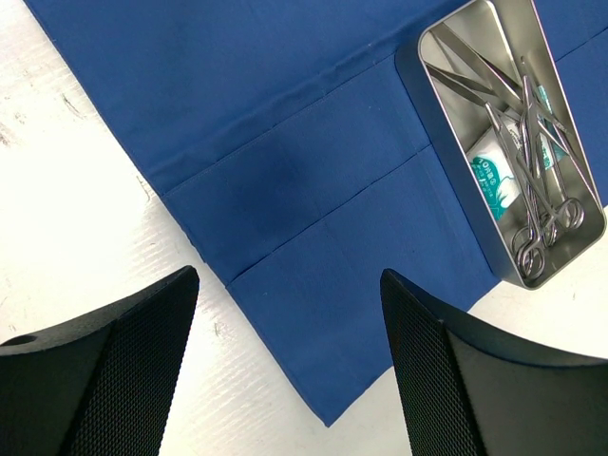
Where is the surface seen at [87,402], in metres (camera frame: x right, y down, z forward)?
(-0.043, 0.035, 0.074)

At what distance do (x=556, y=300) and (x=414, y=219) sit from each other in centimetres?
16.4

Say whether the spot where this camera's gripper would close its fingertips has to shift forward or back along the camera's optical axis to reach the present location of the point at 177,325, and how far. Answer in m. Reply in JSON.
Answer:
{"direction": "back", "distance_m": 0.025}

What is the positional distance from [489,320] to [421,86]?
0.195 m

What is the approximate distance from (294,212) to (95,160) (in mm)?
120

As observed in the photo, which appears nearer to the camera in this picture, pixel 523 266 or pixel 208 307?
pixel 208 307

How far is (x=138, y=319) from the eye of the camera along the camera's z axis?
96 mm

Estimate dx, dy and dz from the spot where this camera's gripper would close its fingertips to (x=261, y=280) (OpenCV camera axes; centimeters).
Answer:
(-2.1, 1.5, 9.5)

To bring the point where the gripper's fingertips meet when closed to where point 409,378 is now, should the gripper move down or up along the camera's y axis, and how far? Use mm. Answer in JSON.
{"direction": "down", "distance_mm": 26}

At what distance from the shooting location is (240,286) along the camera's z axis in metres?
0.241

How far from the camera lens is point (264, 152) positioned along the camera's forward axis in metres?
0.231

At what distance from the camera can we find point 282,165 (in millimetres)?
236

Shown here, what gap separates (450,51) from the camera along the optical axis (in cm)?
25.2

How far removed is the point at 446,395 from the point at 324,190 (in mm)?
177

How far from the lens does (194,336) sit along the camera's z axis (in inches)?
9.46

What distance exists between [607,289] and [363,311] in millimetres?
242

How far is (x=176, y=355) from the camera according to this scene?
0.408 ft

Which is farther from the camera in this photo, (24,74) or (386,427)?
(386,427)

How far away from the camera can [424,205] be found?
0.878ft

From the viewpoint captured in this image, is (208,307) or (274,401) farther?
(274,401)

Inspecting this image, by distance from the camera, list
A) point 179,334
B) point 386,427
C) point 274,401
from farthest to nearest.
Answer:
point 386,427
point 274,401
point 179,334

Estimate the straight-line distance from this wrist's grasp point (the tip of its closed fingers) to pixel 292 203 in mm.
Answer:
99

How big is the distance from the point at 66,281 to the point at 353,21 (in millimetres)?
235

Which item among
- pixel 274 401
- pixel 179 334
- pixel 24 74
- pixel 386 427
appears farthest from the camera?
pixel 386 427

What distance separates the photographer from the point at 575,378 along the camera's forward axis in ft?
0.145

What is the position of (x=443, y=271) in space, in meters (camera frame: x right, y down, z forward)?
(0.106, 0.031, 0.281)

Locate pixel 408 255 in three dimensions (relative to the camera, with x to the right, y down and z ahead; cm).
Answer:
(7.7, 1.8, 27.1)
